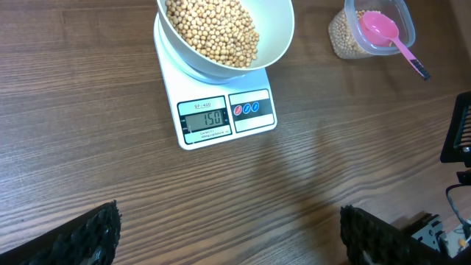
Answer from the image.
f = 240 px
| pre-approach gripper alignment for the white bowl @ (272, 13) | 0.05 metres right, then 0.08 metres up |
